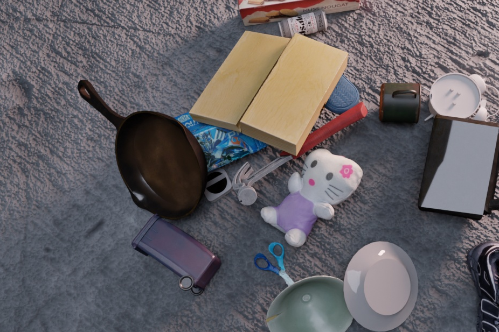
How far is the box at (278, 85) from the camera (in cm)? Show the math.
Edges: (299, 33), (244, 134)
True span ≈ 23.7 cm
Apparent span = √((299 − 244)² + (134 − 33)²) = 115 px
Focal length ≈ 490 px
Depth = focal length × true span / apparent span = 490 × 23.7 / 115 = 101.0 cm
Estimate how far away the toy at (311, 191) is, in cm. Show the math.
Edges: (354, 161), (286, 241)
True span ≈ 21.5 cm
Apparent span = √((354 − 286)² + (241 − 161)²) = 105 px
Depth = focal length × true span / apparent span = 490 × 21.5 / 105 = 100.3 cm
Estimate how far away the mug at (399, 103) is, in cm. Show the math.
Edges: (379, 103), (420, 103)
True span ≈ 8.5 cm
Apparent span = 420 − 379 = 41 px
Depth = focal length × true span / apparent span = 490 × 8.5 / 41 = 101.6 cm
